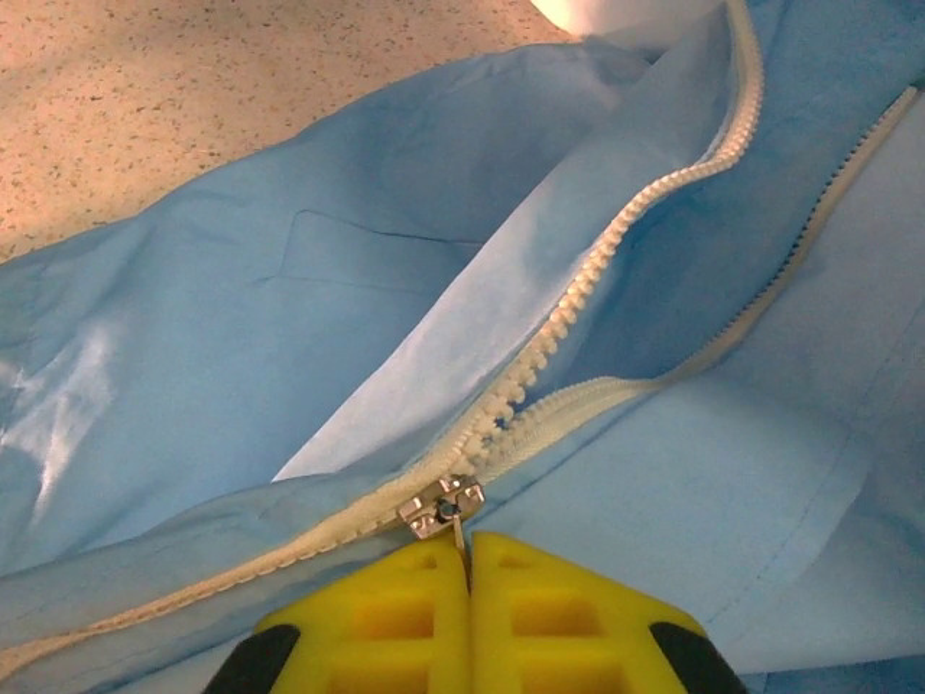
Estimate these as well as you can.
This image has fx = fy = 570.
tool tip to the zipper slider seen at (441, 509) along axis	0.01 m
